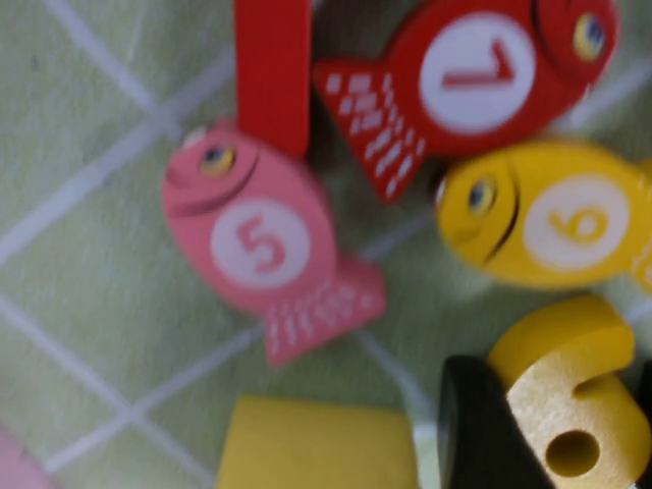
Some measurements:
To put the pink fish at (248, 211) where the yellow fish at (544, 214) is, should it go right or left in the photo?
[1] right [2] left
[1] right
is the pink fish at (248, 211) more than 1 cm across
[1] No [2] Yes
[2] Yes
